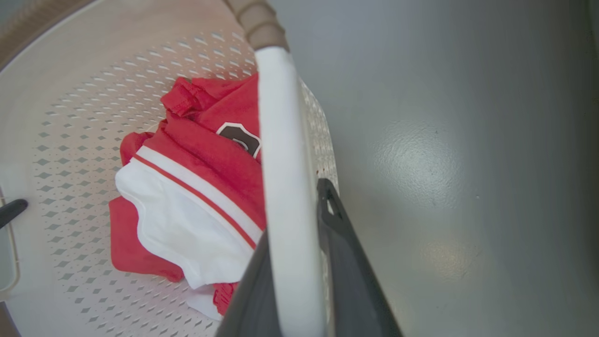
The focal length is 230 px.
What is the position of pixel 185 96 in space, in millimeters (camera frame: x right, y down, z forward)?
(-89, -55, 176)

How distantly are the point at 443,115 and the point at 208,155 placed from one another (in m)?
0.198

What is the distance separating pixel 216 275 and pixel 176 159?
0.090m

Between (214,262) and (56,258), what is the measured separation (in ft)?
0.541

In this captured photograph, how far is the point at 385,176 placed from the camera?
8.34 inches

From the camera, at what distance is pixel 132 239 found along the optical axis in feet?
0.678

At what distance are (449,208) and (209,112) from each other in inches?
8.51

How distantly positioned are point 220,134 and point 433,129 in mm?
180

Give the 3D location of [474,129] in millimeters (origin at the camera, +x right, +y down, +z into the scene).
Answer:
(147, -32, 189)

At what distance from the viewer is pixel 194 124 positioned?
180mm

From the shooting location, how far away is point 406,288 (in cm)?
21.2

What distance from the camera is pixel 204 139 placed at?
0.578ft

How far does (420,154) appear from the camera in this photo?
201 mm

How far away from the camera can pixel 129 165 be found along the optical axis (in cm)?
18.1

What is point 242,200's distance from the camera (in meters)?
0.159

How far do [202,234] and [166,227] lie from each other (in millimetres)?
36

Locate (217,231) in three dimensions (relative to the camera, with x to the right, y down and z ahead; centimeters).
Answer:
(-5.6, 4.4, 15.6)

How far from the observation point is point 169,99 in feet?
0.564

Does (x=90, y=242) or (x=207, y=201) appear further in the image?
(x=90, y=242)

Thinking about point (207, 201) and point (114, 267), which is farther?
point (114, 267)
